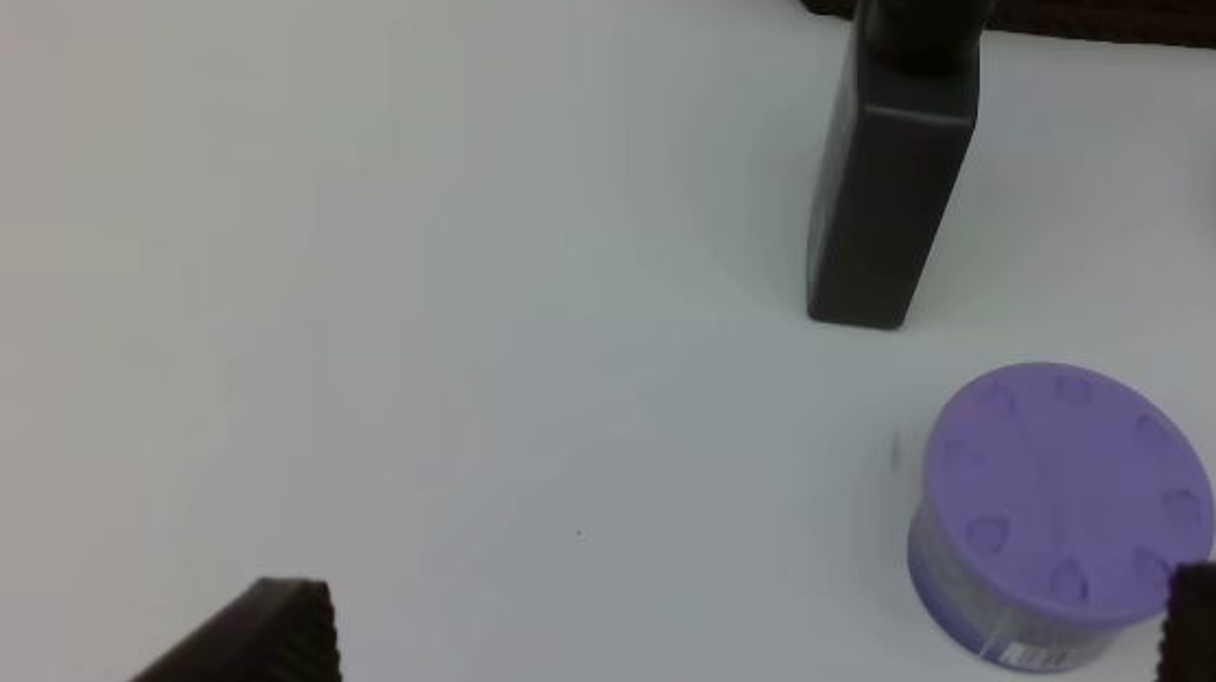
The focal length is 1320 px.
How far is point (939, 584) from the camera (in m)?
0.366
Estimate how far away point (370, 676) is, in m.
0.360
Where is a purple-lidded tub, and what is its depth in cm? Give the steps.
Location: (1066, 512)
Endpoints: (947, 633), (1144, 400)
Span in pixels = √((1144 − 947)² + (633 − 400)²) = 305 px
Real span ≈ 8.5 cm
Depth = focal length × real span / span in pixels = 1320 × 8.5 / 305 = 36.8 cm
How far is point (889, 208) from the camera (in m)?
0.387
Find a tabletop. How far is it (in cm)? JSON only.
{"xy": [440, 195], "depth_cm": 46.3}
